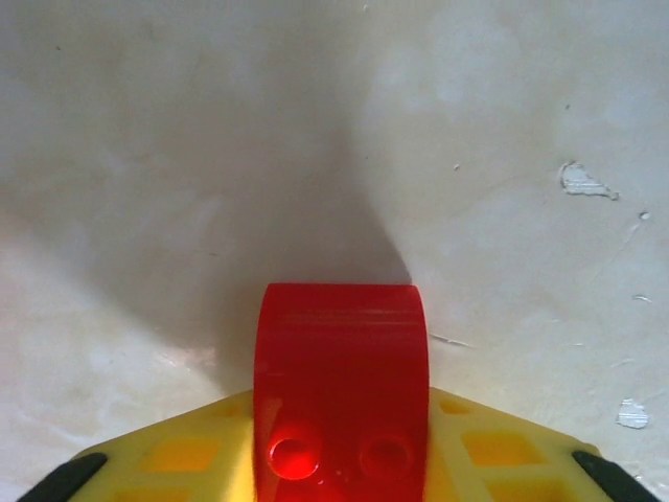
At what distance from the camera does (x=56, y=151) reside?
0.279 ft

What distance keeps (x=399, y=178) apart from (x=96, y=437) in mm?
95

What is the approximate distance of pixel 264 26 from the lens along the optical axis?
7.8 cm

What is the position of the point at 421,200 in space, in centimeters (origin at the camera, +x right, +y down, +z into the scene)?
(1.8, -1.1, 8.3)

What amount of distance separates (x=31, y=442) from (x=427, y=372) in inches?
3.88

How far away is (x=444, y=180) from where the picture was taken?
0.082m

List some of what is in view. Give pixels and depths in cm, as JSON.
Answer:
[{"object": "held red lego", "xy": [342, 357], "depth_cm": 7.2}]

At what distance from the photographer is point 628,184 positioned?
0.264ft

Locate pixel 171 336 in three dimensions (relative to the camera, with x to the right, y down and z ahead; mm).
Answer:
(-37, 18, 92)

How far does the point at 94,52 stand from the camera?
8.1cm

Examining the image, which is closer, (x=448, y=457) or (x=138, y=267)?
(x=448, y=457)

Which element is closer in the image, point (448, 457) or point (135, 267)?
point (448, 457)

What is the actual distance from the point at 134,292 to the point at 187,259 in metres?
0.015

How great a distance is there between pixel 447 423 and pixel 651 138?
2.63 inches

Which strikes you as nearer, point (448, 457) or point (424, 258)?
point (448, 457)

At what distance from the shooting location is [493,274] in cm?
8.5

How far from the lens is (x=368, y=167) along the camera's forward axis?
0.082 meters

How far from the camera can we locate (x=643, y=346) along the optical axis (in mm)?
87
